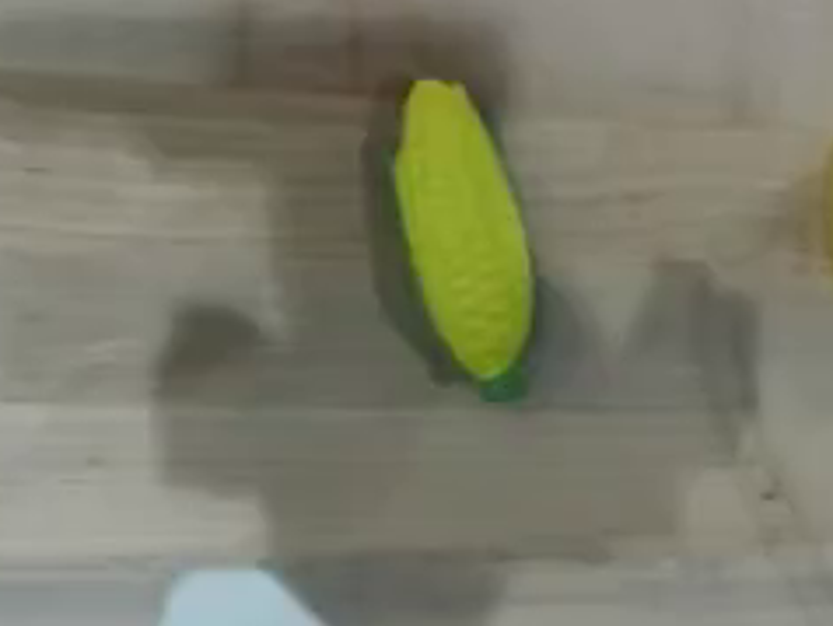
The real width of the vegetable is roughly 1.3 in.
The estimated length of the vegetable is 3.6 in.
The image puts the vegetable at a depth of 14.2 in.
